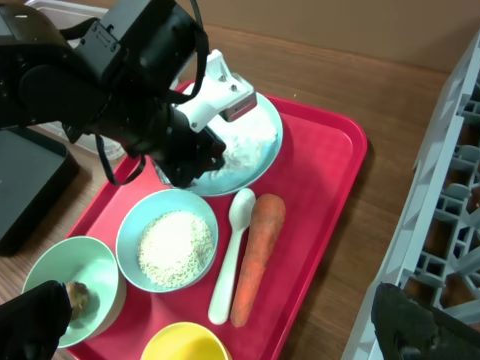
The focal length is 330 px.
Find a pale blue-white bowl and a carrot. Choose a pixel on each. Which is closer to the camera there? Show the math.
Pale blue-white bowl: at (169, 200), depth ≈ 39.6 cm
Carrot: at (269, 210), depth ≈ 35.8 cm
Compare the depths: 35.8 < 39.6
Closer: carrot
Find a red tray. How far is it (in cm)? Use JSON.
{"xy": [309, 176], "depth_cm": 40.8}
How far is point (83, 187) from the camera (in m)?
0.482
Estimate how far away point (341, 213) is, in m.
0.379
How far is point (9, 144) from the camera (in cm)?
56.0
